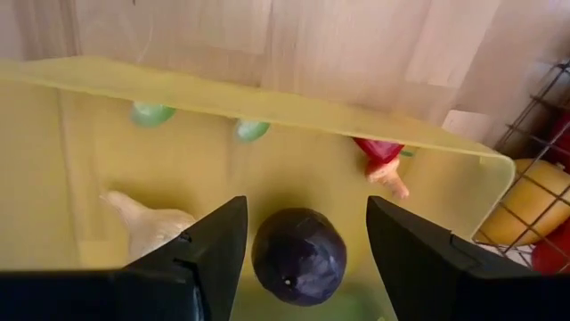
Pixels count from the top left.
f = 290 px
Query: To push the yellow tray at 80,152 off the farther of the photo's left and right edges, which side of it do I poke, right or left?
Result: Left.
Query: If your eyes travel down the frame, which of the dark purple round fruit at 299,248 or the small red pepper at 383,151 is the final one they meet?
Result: The dark purple round fruit.
